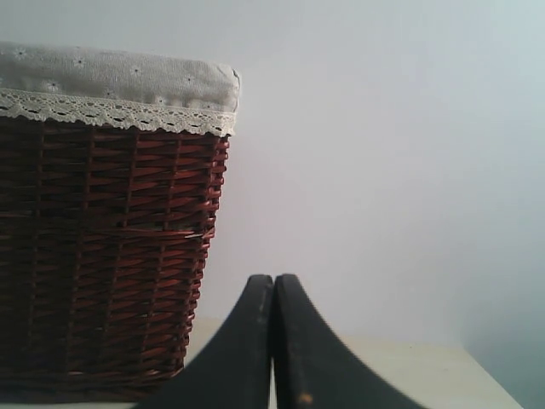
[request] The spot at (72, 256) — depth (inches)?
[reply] 16.5 in or so.
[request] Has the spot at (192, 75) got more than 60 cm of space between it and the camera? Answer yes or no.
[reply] No.
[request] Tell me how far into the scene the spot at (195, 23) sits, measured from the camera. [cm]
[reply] Approximately 59.9 cm.
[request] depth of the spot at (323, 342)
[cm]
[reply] Maybe 8.2 cm.
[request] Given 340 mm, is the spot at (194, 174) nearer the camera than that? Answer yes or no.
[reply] No.
